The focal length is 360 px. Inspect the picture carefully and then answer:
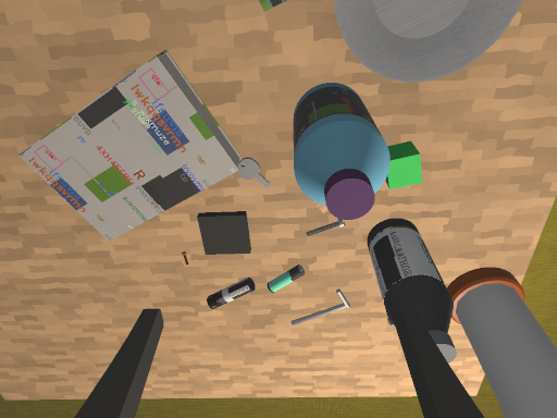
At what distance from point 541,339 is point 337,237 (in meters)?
0.225

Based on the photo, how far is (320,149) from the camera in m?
0.241

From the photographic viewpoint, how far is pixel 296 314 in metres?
0.498

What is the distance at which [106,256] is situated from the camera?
451 millimetres

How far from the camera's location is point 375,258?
38.4cm

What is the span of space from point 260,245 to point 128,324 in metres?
0.245

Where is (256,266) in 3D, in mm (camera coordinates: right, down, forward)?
(-28, 71, 453)

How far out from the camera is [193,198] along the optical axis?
0.402 metres

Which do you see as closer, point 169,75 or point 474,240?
point 169,75

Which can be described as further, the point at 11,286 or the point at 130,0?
the point at 11,286

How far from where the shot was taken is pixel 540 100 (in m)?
0.333

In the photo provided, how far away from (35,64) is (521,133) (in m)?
0.461

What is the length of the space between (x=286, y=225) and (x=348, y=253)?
0.278 feet

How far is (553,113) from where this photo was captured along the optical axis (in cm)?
33.9

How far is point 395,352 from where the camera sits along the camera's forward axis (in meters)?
0.536

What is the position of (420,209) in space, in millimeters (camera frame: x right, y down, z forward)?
(157, 1, 401)

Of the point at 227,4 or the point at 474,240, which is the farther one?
the point at 474,240

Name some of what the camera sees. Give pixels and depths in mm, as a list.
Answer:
- tile (224, 232): 415 mm
- key (251, 171): 378 mm
- cube (404, 166): 339 mm
- battery (285, 278): 445 mm
- book (135, 149): 342 mm
- bolt (326, 228): 409 mm
